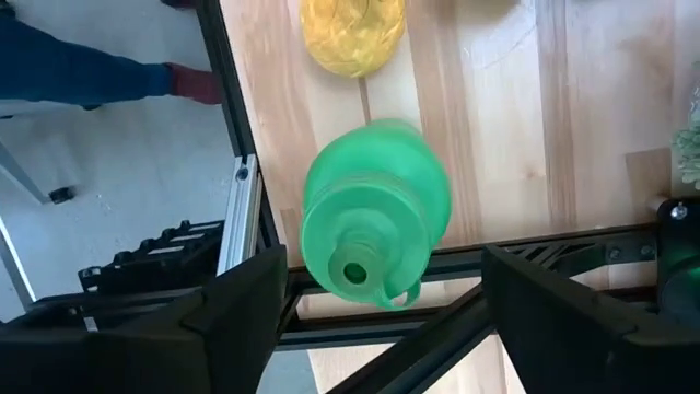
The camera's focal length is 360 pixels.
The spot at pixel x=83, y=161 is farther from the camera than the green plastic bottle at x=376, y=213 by 114.9 centimetres.
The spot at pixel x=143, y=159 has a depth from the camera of 122.5 centimetres.
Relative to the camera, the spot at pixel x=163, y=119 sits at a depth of 117.5 centimetres.
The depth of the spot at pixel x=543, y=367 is 7.7 centimetres.
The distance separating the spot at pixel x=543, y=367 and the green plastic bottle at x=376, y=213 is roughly 6.2 centimetres.
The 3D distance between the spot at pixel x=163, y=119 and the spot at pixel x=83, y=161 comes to 37.4 centimetres.
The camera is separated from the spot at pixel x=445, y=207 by 17.3 centimetres.
